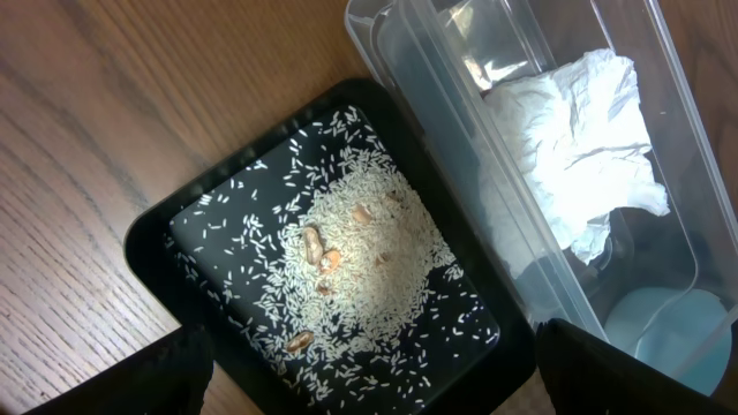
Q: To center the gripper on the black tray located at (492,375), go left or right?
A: Right.
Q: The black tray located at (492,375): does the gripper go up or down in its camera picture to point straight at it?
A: Down.
